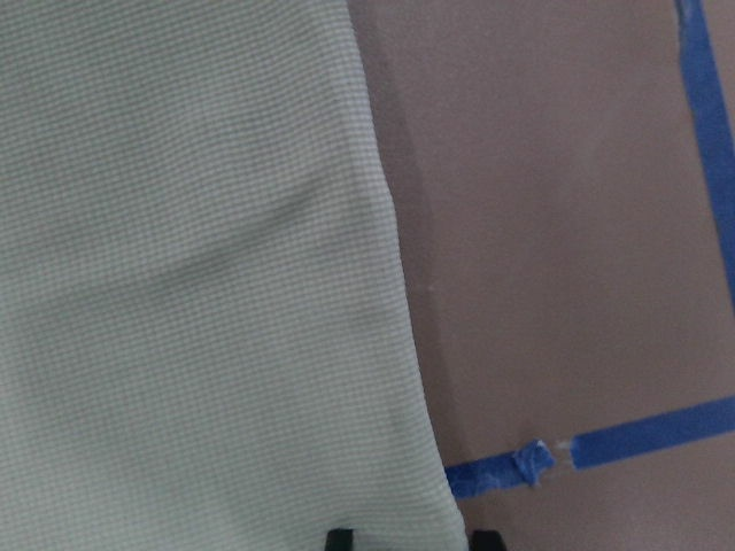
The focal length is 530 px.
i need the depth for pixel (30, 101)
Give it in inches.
5.8 inches.
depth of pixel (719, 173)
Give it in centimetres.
15.0 centimetres.
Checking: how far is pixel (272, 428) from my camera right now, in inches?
5.8 inches.
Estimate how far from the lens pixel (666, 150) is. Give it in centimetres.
15.0 centimetres.
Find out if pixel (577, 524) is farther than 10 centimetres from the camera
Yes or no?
Yes.
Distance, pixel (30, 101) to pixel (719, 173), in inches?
7.7 inches.
